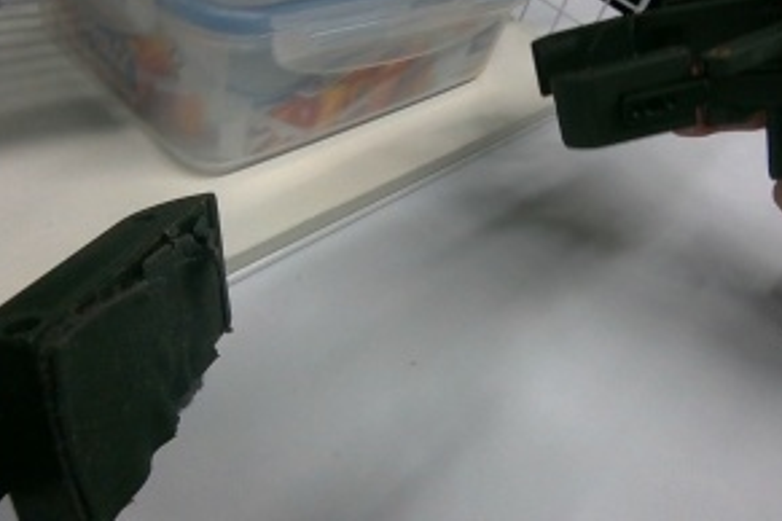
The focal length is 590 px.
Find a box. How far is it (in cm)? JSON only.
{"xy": [278, 4], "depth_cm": 17.6}
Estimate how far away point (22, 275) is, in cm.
16.0
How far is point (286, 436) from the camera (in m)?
0.167
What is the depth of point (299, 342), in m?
0.190
